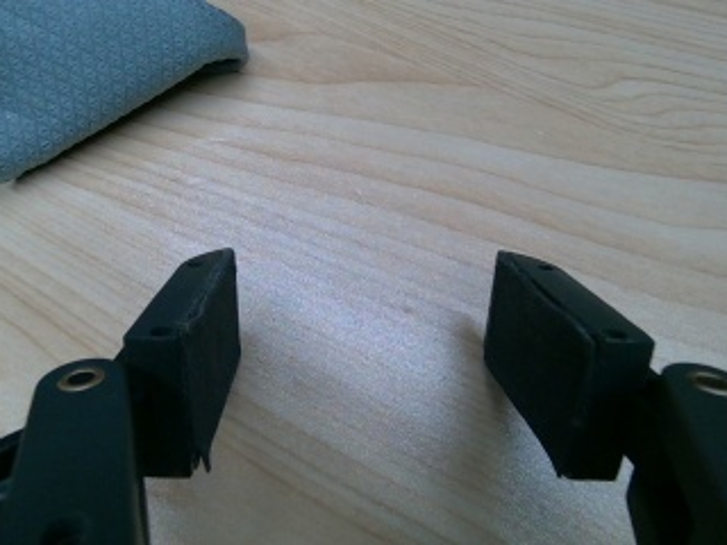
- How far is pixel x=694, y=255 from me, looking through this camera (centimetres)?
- I'd say 12.6 cm.
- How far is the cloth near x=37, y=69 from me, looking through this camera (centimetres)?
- I'd say 11.6 cm.
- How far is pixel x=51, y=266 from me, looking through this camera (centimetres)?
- I'd say 11.1 cm.
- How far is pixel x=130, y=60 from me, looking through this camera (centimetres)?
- I'd say 12.3 cm.
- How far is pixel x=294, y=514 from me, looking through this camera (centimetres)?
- I'd say 9.0 cm.
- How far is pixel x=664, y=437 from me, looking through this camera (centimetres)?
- I'd say 6.3 cm.
